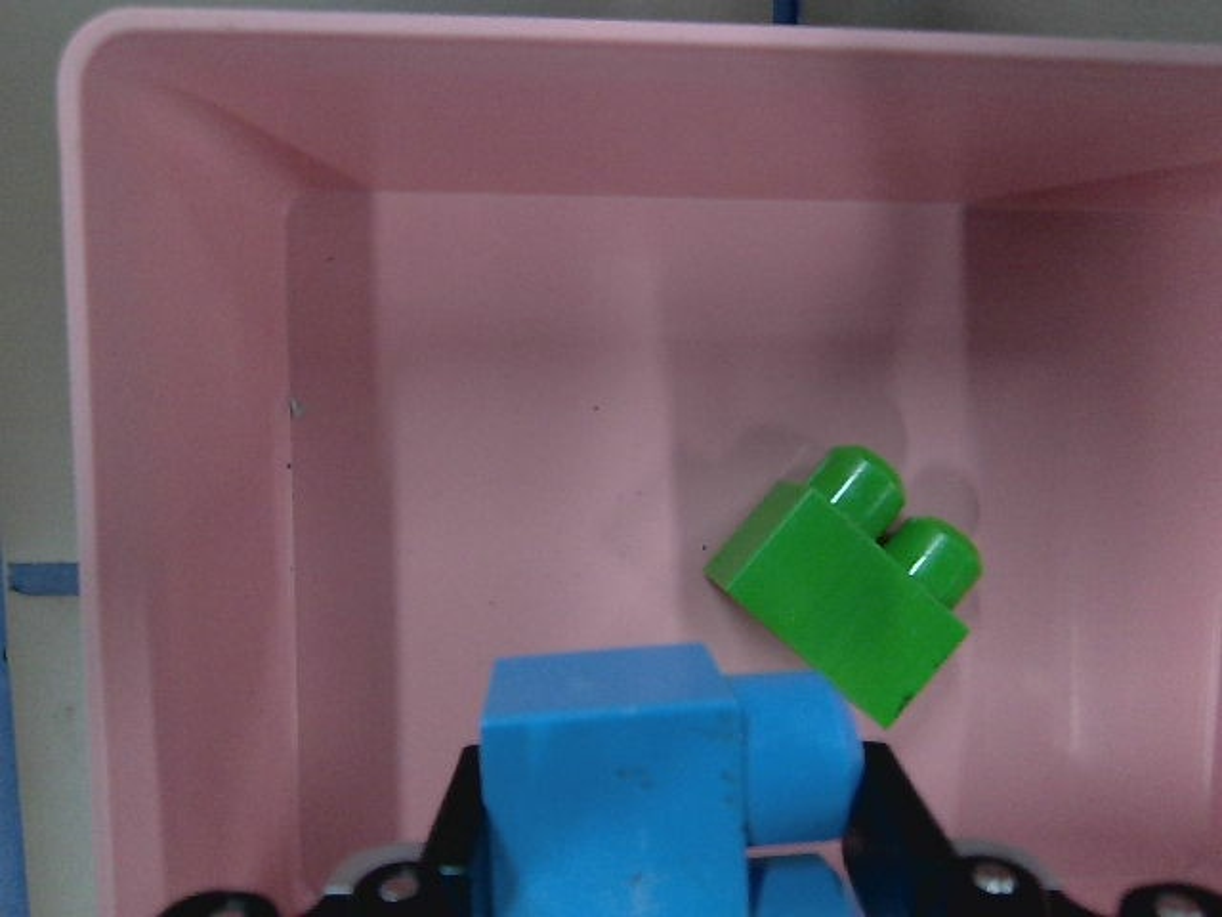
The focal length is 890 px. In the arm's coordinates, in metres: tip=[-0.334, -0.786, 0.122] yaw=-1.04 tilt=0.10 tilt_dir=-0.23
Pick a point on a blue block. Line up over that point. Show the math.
Blue block: at (608, 749)
Spot straight below the gripper: (684, 779)
Gap right in the image ≈ -0.015 m
Gap up in the image ≈ 0.018 m
Image right, in the arm's axes = (cos(yaw), sin(yaw)) = (cos(-1.04), sin(-1.04)) = (0.506, -0.862)
Image up, in the arm's axes = (-sin(yaw), cos(yaw)) = (0.862, 0.506)
Move = gap right · image right + gap up · image up = -0.015 · (0.506, -0.862) + 0.018 · (0.862, 0.506) = (0.008, 0.022) m
Goal = tip + move = (-0.334, -0.786) + (0.008, 0.022) = (-0.326, -0.764) m
Distance to move = √(0.008² + 0.022²) = 0.023 m
Lined up before moving (within 0.02 m)? 0.023 ≥ 0.02, so no
